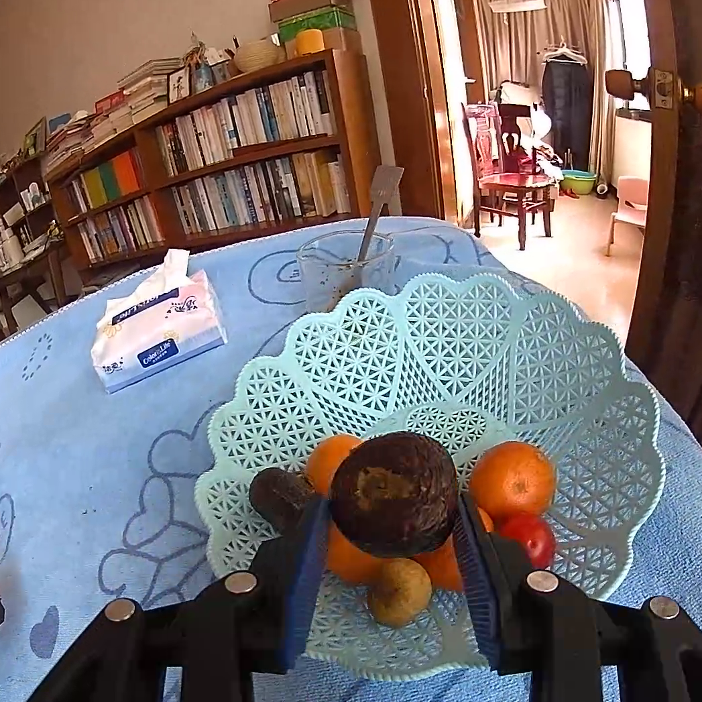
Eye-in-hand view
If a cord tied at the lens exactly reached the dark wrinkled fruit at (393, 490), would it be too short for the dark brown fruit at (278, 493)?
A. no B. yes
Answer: B
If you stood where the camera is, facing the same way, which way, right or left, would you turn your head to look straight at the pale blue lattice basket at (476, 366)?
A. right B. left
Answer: A
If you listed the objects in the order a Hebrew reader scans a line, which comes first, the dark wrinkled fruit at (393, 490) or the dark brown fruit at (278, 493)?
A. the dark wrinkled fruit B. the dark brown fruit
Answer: A
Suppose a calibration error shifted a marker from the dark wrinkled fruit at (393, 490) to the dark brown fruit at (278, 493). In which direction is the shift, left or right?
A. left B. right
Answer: A
